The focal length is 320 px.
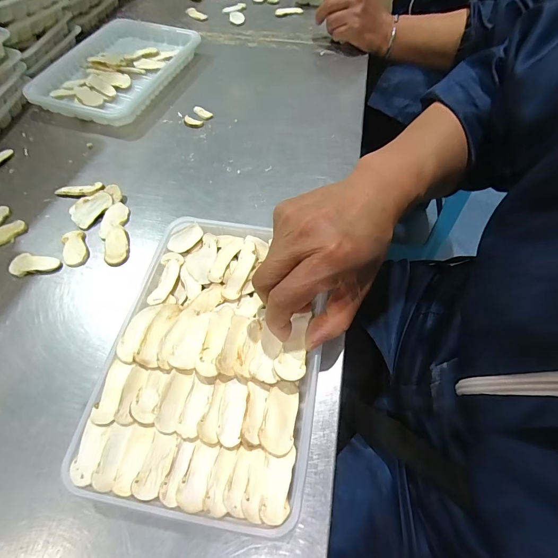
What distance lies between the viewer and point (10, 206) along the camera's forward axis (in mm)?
360

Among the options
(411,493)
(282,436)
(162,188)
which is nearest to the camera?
(282,436)

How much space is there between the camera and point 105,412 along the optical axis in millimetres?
220

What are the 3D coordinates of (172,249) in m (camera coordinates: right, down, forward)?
(-0.101, -0.028, 0.299)

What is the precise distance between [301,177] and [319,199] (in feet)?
0.544

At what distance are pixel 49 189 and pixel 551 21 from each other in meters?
0.497

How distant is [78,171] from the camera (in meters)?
0.387

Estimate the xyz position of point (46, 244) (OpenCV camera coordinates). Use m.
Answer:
(-0.243, -0.036, 0.330)

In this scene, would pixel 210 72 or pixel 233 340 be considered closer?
pixel 233 340

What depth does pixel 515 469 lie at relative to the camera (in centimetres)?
16.7

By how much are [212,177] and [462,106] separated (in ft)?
0.856

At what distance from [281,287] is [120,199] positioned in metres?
0.253

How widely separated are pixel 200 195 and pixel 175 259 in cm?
10.4

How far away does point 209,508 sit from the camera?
19.4 centimetres

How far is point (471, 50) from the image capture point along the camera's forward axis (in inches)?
18.82

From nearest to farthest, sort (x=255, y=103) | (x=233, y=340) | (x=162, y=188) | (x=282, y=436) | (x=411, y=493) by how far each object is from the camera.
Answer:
1. (x=282, y=436)
2. (x=233, y=340)
3. (x=411, y=493)
4. (x=162, y=188)
5. (x=255, y=103)

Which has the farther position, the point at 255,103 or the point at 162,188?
the point at 255,103

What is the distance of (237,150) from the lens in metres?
0.401

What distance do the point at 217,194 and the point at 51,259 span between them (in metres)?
0.182

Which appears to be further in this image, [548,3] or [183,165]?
[183,165]

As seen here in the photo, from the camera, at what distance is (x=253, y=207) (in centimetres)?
35.6

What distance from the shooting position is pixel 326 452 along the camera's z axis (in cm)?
23.4

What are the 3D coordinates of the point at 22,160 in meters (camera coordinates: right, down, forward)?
(-0.327, -0.150, 0.402)
